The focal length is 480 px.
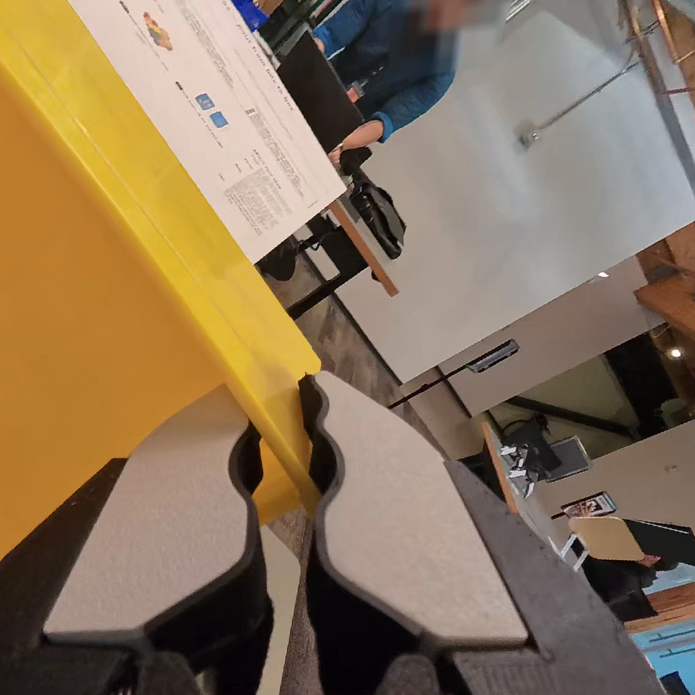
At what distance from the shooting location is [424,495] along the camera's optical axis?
3.35 inches

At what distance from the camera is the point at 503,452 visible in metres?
2.575

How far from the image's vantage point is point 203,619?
60mm

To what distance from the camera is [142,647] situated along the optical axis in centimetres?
5.4

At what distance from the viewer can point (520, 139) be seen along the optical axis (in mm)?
4363

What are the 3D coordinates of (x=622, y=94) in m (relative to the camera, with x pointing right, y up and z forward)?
(2.030, 1.852, 4.257)

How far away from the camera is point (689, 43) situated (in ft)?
11.735

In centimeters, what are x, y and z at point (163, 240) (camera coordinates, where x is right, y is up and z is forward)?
(-4.4, 2.4, 11.0)

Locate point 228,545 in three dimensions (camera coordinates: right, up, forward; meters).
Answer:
(-0.019, -0.032, 0.070)

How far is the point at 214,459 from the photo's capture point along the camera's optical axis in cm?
8.8

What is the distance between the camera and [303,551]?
6.792 feet

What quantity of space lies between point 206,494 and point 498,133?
4740 millimetres

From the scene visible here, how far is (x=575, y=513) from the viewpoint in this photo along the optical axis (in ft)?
11.935
